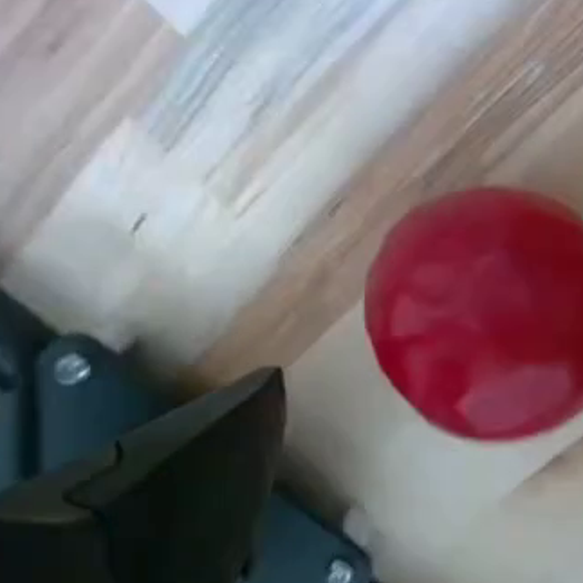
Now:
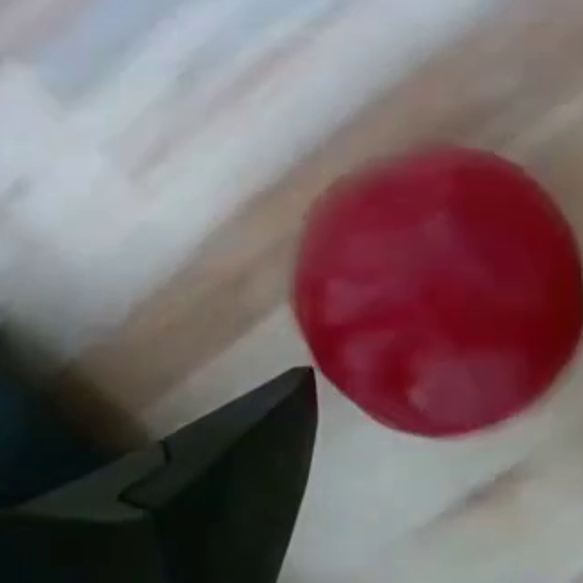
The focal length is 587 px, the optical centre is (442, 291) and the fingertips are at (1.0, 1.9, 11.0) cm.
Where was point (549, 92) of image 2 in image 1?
[562, 87]
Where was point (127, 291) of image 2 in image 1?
[230, 299]
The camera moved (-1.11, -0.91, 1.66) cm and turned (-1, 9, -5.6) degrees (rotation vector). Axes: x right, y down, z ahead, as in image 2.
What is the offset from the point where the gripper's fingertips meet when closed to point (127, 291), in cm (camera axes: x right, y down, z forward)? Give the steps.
Same point in image 1: (230, 299)
Lens distortion: small
Corrected for the turn = (230, 299) rotated by (1, -9, 5.6) degrees = (119, 262)
Shift in y = 262 - 291 = -29 px
Pixels from centre = 262 - 291 = -29 px
Depth = (focal length · move down - pixels from centre · move ahead) / shift = (587 · (-0.91) - (-29) · 1.66) / (-29) = (-534.17 - (-48.14)) / (-29) = -486.03 / (-29) = 16.8 cm
Right of the camera = (x - centre x) · depth / focal length = (127 - 442) · 16.8 / 587 = -9.0 cm
Down from the camera = (y - centre y) · depth / focal length = (291 - 291) · 16.8 / 587 = 0.0 cm
From the fingertips = (right, down, depth) - fingertips = (-9.0, 0.0, 16.8) - (1.0, 1.9, 11.0) = (-10.0, -1.9, 5.8) cm
Is that point where the fingertips would close? no
